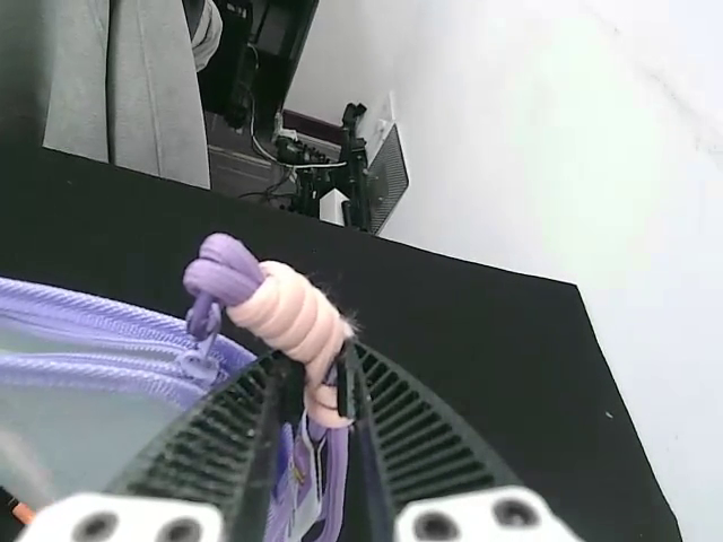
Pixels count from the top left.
Let me check the distance from the spot at (451,246) to the spot at (688,430). Answer in centimeters. Use a full sentence.
The Euclidean distance from the spot at (451,246) to the spot at (688,430) measures 58.6 centimeters.

the spot at (688,430) or the spot at (462,153) nearer to camera
Use a full sentence.
From the camera's viewpoint, the closer of the spot at (688,430) and the spot at (462,153) is the spot at (688,430).

I want to know how far the spot at (546,166) is from the spot at (112,244). Answer in centimeters. Use a full sentence.
Measured point to point, the spot at (546,166) and the spot at (112,244) are 65.8 centimeters apart.

Which is nearer to the camera, would you say: the spot at (380,89) or the spot at (112,244)? Use a full sentence.
Looking at the spot at (380,89) and the spot at (112,244), the camera sits closer to the spot at (112,244).

